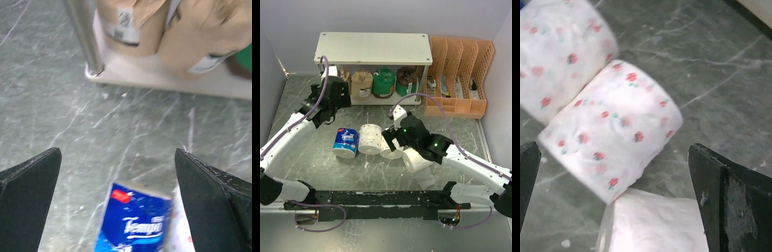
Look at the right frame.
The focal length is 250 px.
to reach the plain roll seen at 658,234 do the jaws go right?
yes
